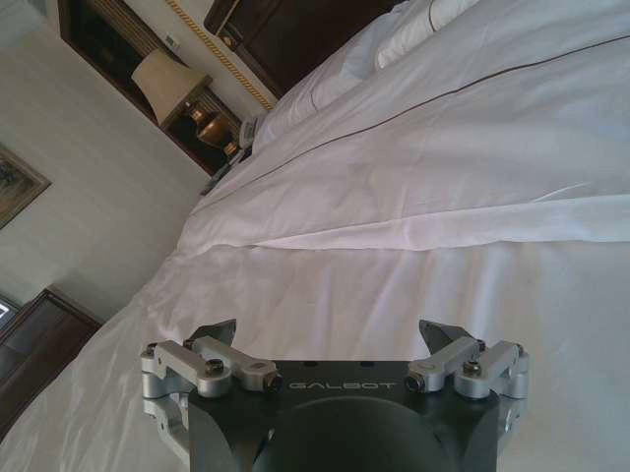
depth to the spot at pixel (x=93, y=423): 0.71 m
farther from lens, the spot at pixel (x=429, y=66) or the spot at pixel (x=31, y=141): The spot at pixel (x=31, y=141)
range the spot at pixel (x=57, y=20) to the spot at pixel (x=61, y=66): 0.34 m
